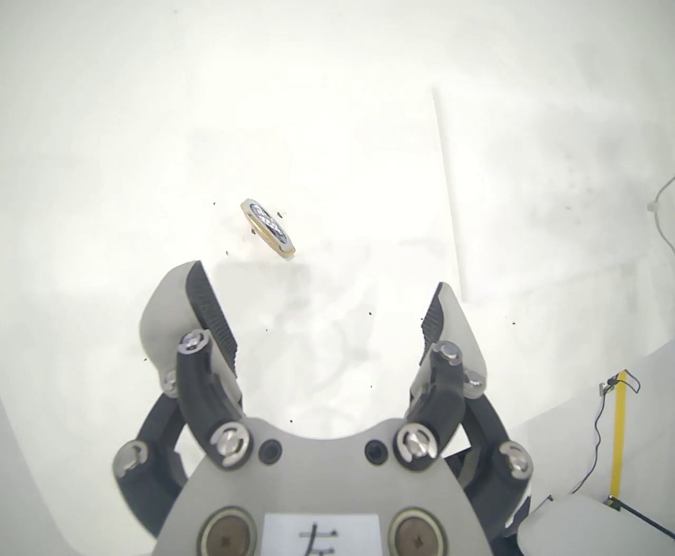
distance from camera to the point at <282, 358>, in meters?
Around 0.204 m.

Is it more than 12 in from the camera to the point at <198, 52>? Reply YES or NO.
NO

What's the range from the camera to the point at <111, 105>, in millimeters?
The point at <111, 105> sits about 161 mm away.

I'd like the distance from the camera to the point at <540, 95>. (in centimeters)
That's 23.9 cm.

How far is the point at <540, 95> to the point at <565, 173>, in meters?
0.085 m or so.

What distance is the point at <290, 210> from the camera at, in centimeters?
19.5 cm from the camera.

